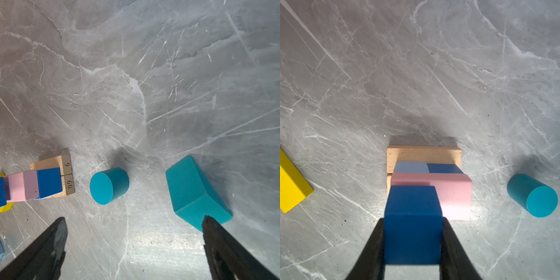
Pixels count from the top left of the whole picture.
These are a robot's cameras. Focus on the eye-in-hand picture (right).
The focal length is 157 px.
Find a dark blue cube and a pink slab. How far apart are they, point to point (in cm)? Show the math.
Dark blue cube: pixel (412, 225), depth ≈ 7.9 cm
Pink slab: pixel (453, 193), depth ≈ 11.4 cm
Gap across the image ≈ 3.0 cm
Depth gap = 11.4 − 7.9 = 3.5 cm
Total distance = √(gap across the image² + depth gap²) = √(3.0² + 3.5²) = 4.6 cm
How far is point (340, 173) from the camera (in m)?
0.174
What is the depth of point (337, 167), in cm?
17.3
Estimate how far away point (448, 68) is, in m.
0.160
